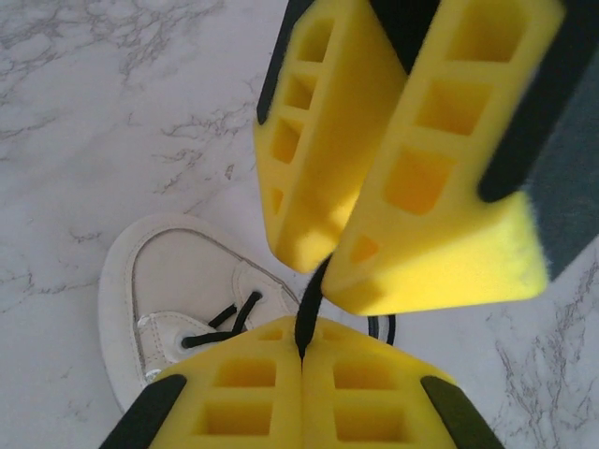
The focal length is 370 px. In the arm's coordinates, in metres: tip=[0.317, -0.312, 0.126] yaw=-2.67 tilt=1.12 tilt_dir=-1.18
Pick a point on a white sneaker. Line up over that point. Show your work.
White sneaker: at (175, 275)
Going straight down, the gripper lands at: (301, 337)
Gap right in the image ≈ -0.048 m
Gap up in the image ≈ 0.045 m
Image right, in the arm's axes = (cos(yaw), sin(yaw)) = (cos(-2.67), sin(-2.67)) = (-0.891, -0.454)
Image up, in the arm's axes = (-sin(yaw), cos(yaw)) = (0.454, -0.891)
Move = gap right × image right + gap up × image up = -0.048 × (-0.891, -0.454) + 0.045 × (0.454, -0.891) = (0.063, -0.018) m
Goal = tip + move = (0.317, -0.312) + (0.063, -0.018) = (0.380, -0.330) m
Distance to move = √(0.063² + (-0.018)²) = 0.066 m
Lined up already (within 0.02 m)? 0.066 ≥ 0.02, so no
